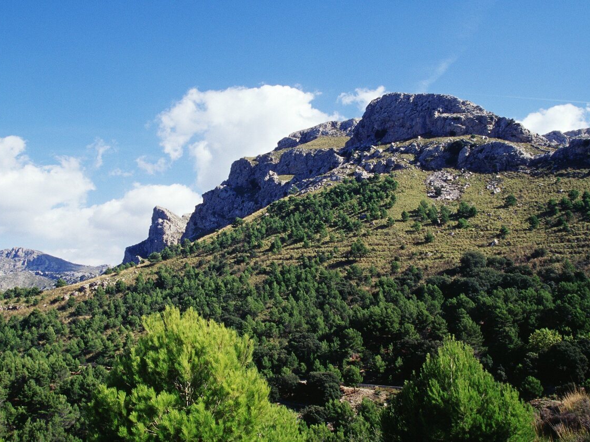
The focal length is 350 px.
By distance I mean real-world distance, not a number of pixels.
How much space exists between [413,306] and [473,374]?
38.3 m

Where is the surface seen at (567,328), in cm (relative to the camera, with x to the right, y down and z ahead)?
(2764, 1100, 3558)

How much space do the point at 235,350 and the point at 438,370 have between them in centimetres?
749

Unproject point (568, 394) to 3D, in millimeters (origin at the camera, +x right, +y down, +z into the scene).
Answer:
(11591, 7367, 14859)

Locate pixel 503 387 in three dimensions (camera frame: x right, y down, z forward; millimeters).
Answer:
(8023, 6444, 13485)

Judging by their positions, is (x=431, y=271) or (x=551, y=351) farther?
(x=431, y=271)

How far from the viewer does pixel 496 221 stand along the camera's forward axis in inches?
2879

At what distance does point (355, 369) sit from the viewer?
3858 centimetres

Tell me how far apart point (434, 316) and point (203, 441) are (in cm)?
4288

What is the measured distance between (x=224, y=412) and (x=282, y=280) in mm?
60758

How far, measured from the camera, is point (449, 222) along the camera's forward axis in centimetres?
7668

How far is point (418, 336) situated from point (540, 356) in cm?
1394

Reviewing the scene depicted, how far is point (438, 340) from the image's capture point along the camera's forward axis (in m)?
39.7

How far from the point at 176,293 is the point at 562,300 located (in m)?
66.4

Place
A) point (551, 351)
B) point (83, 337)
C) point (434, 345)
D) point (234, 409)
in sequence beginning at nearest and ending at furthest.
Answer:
point (234, 409) → point (551, 351) → point (434, 345) → point (83, 337)

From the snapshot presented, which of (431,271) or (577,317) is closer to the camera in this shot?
(577,317)

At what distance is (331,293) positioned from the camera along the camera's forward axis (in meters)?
62.4

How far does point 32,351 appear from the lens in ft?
179

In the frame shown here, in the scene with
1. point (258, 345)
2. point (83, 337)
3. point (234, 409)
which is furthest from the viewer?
point (83, 337)

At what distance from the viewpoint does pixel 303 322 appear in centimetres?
5455

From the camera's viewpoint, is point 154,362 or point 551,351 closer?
point 154,362

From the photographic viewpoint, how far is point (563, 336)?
1377 inches

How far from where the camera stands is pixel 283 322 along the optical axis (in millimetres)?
56329
